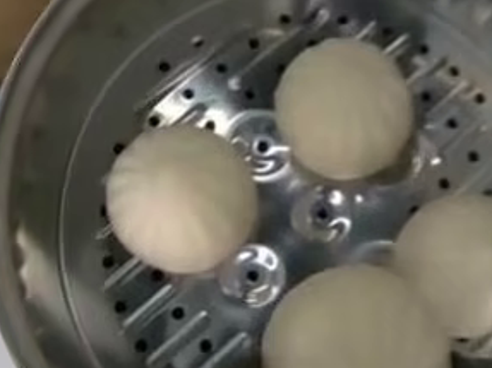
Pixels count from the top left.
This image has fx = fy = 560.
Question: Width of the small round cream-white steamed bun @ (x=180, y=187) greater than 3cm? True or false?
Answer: True

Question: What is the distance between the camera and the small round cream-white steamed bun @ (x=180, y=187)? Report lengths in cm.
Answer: It's roughly 27.1cm from the lens.

